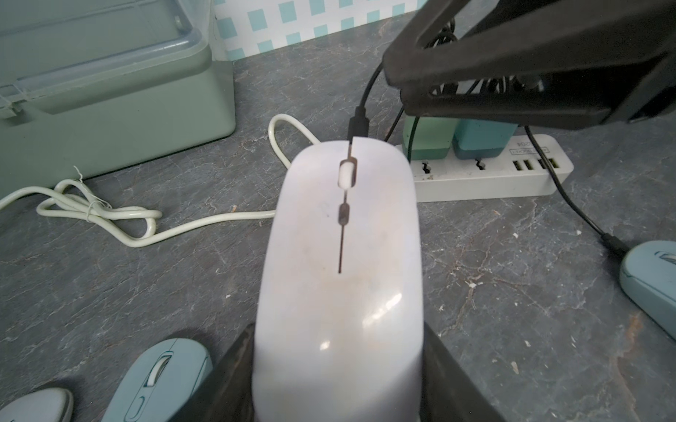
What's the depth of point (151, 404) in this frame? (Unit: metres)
0.157 m
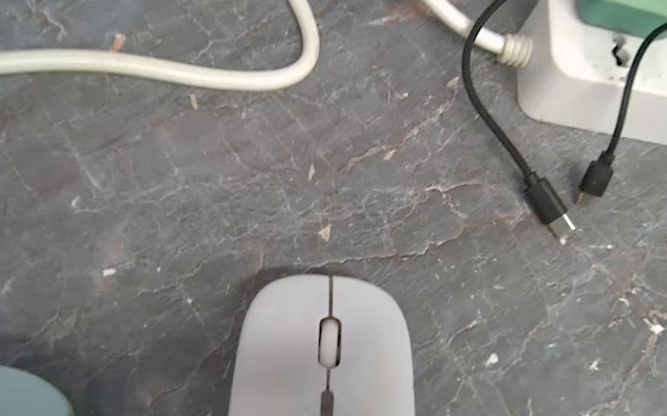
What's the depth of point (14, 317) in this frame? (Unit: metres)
0.175 m
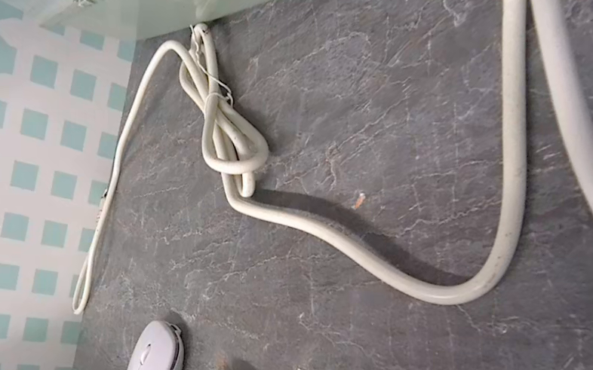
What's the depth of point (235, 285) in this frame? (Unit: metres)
0.337 m
